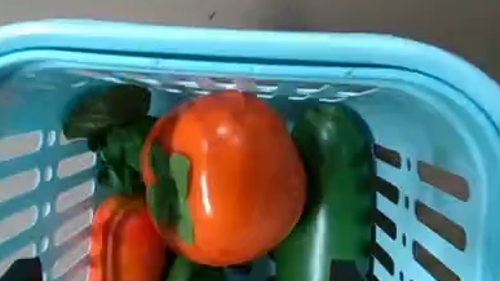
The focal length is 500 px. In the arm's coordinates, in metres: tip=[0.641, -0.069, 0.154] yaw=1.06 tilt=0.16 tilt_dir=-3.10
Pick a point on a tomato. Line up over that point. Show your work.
Tomato: pixel (221, 180)
Spot straight below the gripper: (210, 217)
Gap right in the image ~ 0.005 m
Gap up in the image ~ 0.016 m
Image right, in the arm's axes = (cos(yaw), sin(yaw)) = (cos(1.06), sin(1.06)) = (0.489, 0.872)
Image up, in the arm's axes = (-sin(yaw), cos(yaw)) = (-0.872, 0.489)
Move = gap right * image right + gap up * image up = 0.005 * (0.489, 0.872) + 0.016 * (-0.872, 0.489) = (-0.012, 0.012) m
Target = tip + move = (0.641, -0.069) + (-0.012, 0.012) = (0.629, -0.057) m
Length of the move = sqrt((-0.012)**2 + 0.012**2) = 0.017 m
Lined up to begin with (within 0.02 m)? 0.017 < 0.02, so yes
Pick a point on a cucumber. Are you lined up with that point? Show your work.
Cucumber: pixel (313, 268)
Spot straight below the gripper: (210, 217)
Gap right in the image ~ 0.048 m
Gap up in the image ~ -0.036 m
Image right, in the arm's axes = (cos(yaw), sin(yaw)) = (cos(1.06), sin(1.06)) = (0.489, 0.872)
Image up, in the arm's axes = (-sin(yaw), cos(yaw)) = (-0.872, 0.489)
Move = gap right * image right + gap up * image up = 0.048 * (0.489, 0.872) + (-0.036) * (-0.872, 0.489) = (0.055, 0.024) m
Target = tip + move = (0.641, -0.069) + (0.055, 0.024) = (0.696, -0.045) m
Length of the move = sqrt(0.055**2 + 0.024**2) = 0.060 m
Lined up (within 0.02 m)? 0.060 >= 0.02, so no
